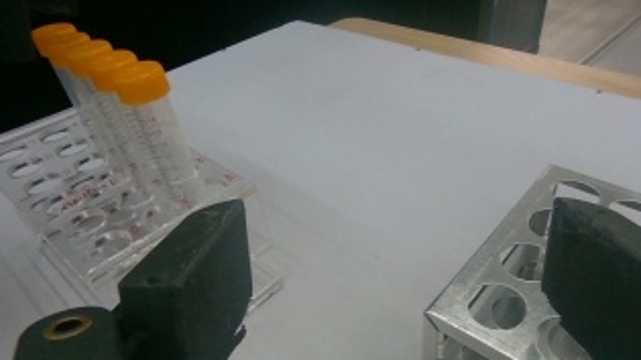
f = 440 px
Q: Can you tell whether the orange cap located at (139, 80) is broader than 0.042 m?
A: No
Q: Tell me the distance from the viewpoint to the orange cap located at (139, 80). A rough figure will do.
A: 0.18 m
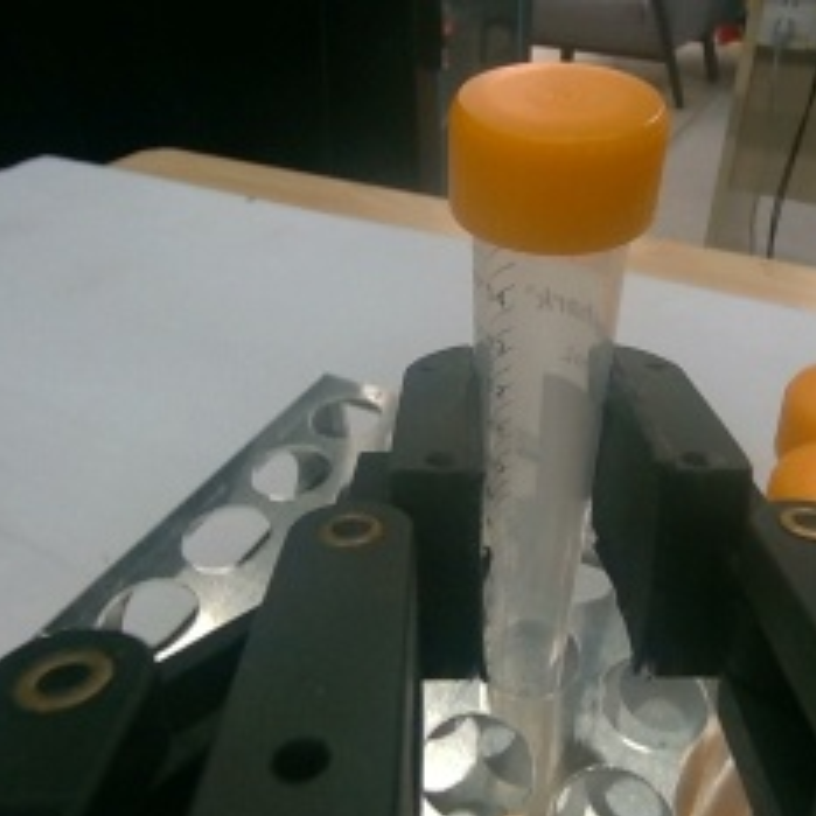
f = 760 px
Q: Tell me the distance from the viewpoint to the orange cap located at (558, 127). A rough figure will do.
A: 0.06 m
